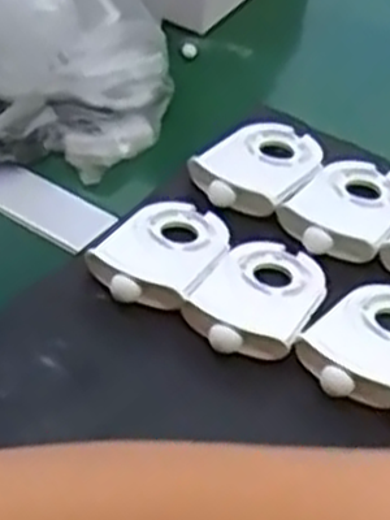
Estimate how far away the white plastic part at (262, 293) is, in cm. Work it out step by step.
Opposite edges: (303, 252), (216, 352)
Physical span ≈ 6.8 cm
Apparent span = √((303 − 216)² + (352 − 252)²) = 133 px
Focal length ≈ 940 px
Distance from the camera = focal length × physical span ÷ apparent span = 940 × 6.8 ÷ 133 = 48.1 cm
